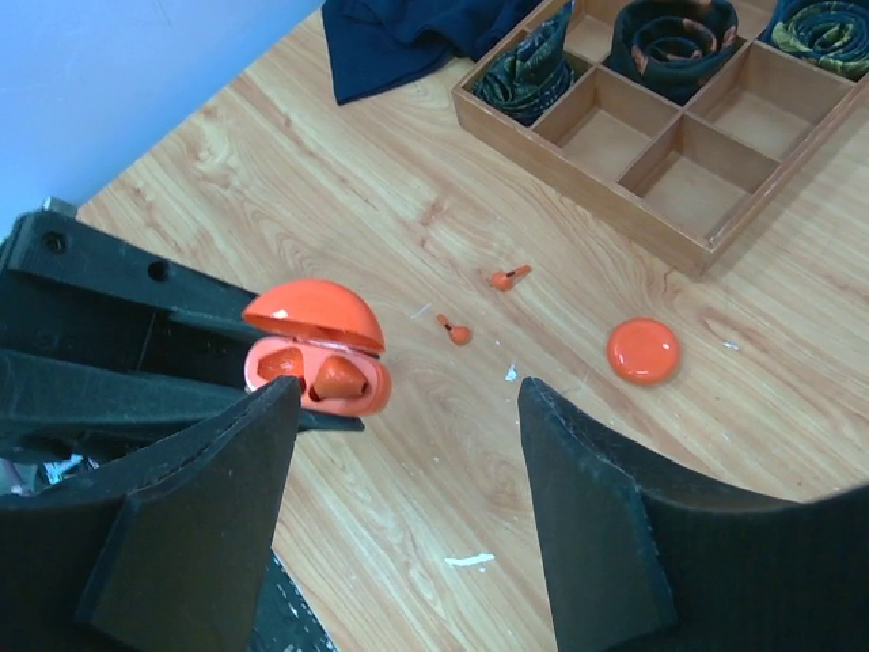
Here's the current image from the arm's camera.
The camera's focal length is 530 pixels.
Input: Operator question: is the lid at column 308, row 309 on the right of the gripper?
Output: nope
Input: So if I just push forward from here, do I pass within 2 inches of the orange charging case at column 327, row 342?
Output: yep
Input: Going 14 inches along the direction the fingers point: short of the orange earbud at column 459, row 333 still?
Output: nope
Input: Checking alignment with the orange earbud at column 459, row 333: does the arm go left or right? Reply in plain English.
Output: Right!
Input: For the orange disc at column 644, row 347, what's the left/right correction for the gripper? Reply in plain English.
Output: Around 6.2 inches to the right.
